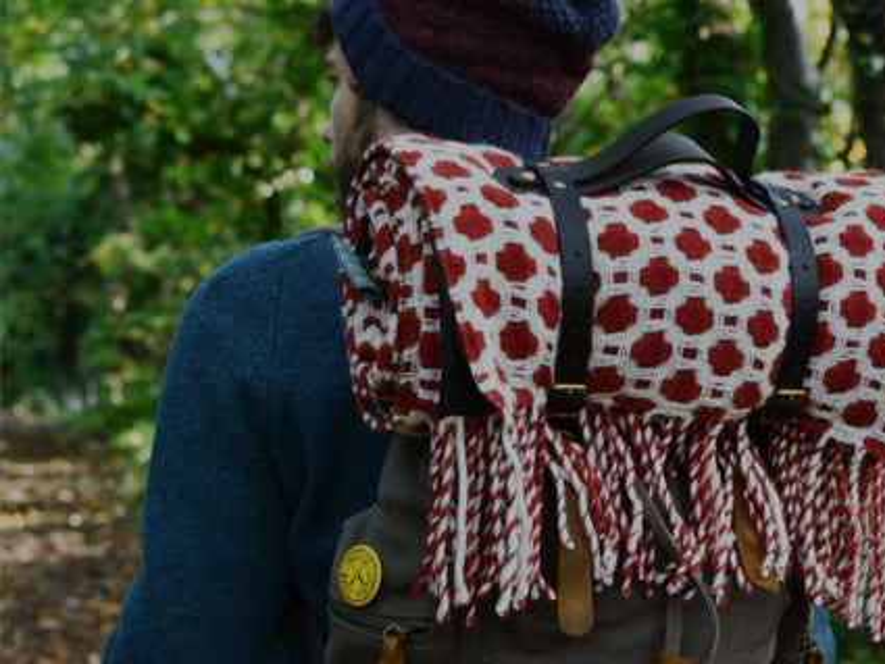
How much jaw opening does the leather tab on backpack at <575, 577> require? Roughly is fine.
It's about 0.02 meters across.
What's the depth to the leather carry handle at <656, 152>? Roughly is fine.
Close to 1.12 meters.
